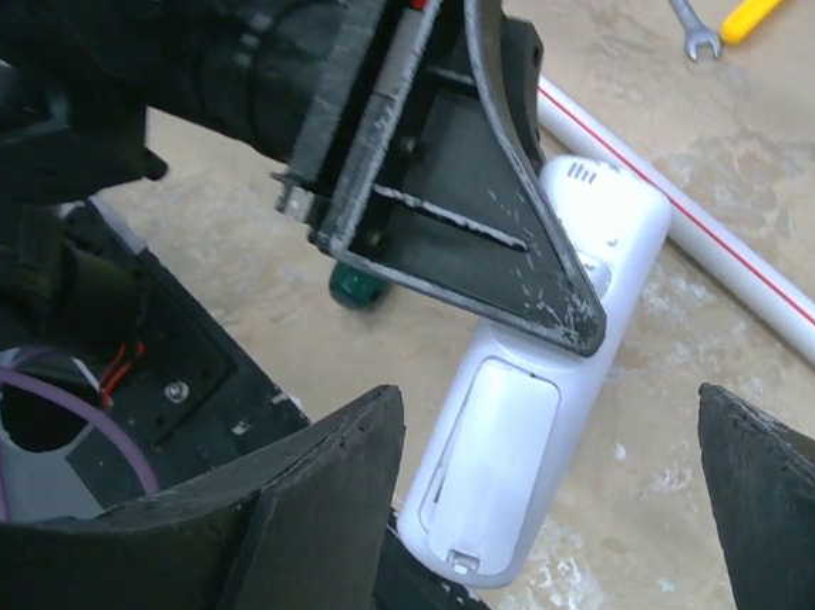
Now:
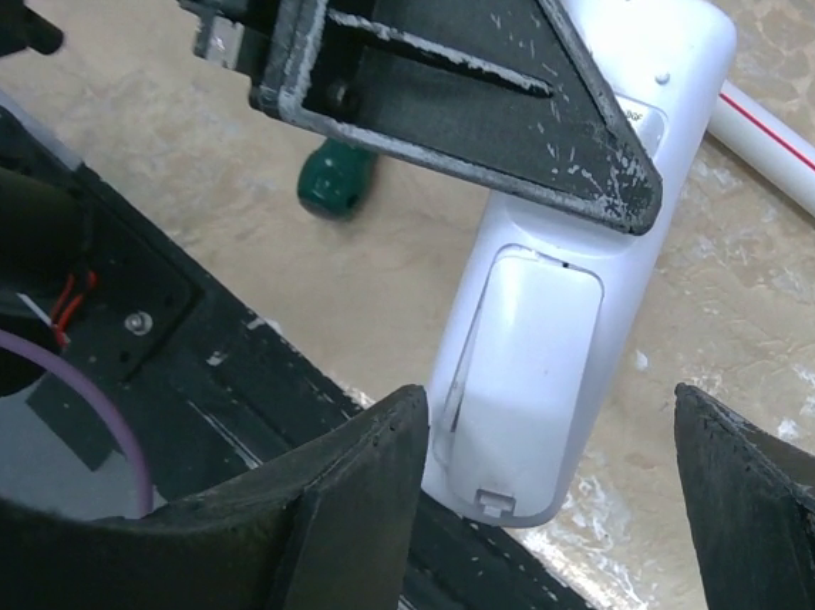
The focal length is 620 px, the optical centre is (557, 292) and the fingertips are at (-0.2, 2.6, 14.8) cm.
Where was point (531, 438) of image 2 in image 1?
[496, 511]
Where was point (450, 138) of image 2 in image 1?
[452, 276]
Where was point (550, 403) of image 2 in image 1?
[514, 485]
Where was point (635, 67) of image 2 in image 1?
[592, 232]
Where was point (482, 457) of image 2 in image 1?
[457, 523]
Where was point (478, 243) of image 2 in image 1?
[469, 351]
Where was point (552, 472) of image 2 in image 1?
[511, 539]
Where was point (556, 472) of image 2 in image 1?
[515, 540]
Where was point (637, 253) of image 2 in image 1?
[589, 369]
